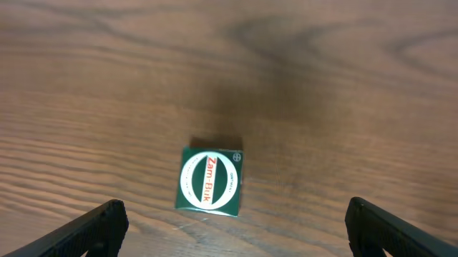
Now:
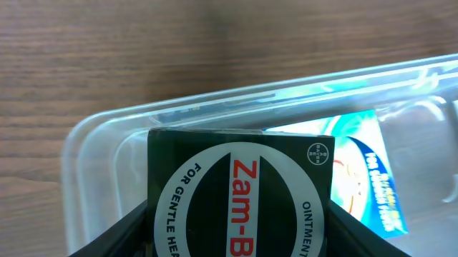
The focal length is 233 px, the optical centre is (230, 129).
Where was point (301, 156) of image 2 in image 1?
moved
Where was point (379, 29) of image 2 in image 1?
out of view
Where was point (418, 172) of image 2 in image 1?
out of view
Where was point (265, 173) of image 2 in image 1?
moved
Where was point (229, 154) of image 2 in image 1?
moved
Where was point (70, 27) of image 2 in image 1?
[374, 138]
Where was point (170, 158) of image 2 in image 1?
moved
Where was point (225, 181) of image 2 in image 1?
moved
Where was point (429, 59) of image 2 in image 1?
out of view
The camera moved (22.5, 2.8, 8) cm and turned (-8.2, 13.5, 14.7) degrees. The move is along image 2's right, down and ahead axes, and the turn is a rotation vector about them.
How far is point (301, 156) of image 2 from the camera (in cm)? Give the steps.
Same point in image 1: it moved, so can't triangulate
Depth by eye ~ 7.5 cm
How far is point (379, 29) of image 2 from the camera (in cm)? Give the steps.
Same point in image 1: out of view, so can't triangulate
Depth by eye ~ 23.6 cm
